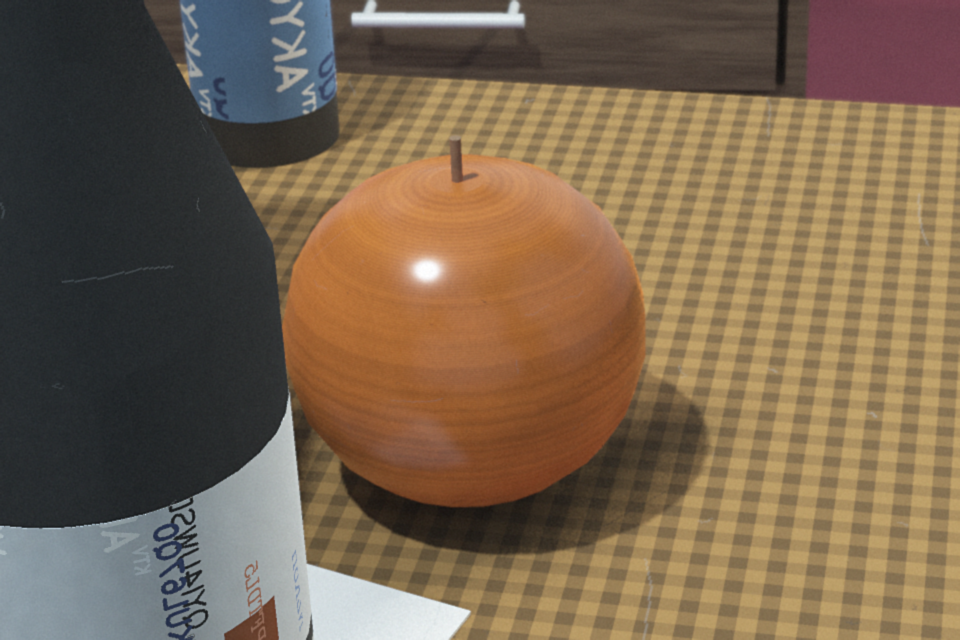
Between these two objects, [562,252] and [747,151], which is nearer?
[562,252]

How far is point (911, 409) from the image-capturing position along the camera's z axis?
1.714 feet

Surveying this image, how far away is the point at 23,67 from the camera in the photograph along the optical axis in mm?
277

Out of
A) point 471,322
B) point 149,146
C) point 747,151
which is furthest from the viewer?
point 747,151

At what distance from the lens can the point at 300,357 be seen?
47.1cm

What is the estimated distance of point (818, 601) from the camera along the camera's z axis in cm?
46.1

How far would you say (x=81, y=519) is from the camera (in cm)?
29.6

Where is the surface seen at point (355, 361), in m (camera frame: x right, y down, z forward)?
(-0.026, 0.009, 0.457)

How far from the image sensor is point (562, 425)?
0.461m

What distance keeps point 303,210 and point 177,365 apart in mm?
336

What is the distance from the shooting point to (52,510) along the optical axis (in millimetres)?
295

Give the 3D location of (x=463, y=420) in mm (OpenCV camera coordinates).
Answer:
(-3, 21, 454)

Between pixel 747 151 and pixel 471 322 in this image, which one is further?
pixel 747 151

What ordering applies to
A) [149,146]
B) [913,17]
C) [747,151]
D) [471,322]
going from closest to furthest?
[149,146] < [471,322] < [747,151] < [913,17]

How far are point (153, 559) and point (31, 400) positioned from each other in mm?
31

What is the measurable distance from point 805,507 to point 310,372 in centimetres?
11.7

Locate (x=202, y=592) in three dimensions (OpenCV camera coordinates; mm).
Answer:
(-40, 39, 310)

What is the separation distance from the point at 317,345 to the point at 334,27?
128.8 centimetres

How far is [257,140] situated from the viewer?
64.4 centimetres

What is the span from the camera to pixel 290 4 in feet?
2.053

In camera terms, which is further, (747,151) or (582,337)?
(747,151)

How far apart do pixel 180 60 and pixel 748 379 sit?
4.196 ft

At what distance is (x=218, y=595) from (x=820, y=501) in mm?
213
